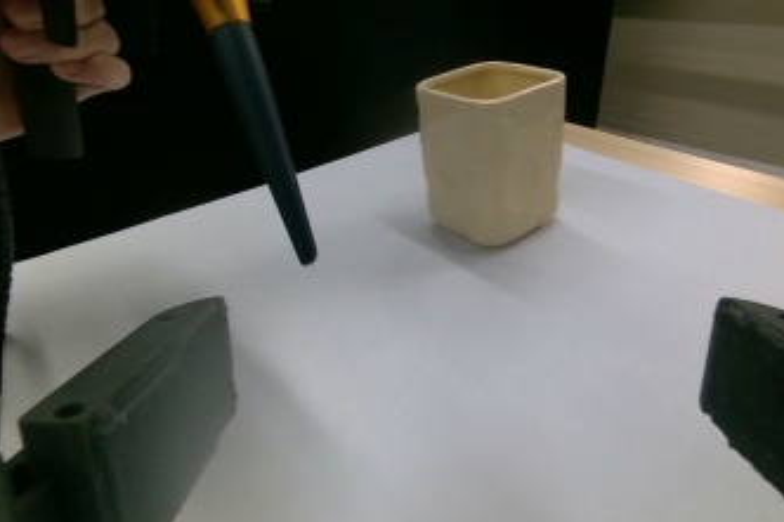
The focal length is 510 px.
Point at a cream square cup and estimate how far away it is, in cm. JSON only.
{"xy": [490, 102], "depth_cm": 30.7}
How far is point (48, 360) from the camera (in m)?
0.325
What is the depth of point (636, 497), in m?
0.207
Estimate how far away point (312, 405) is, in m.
0.268
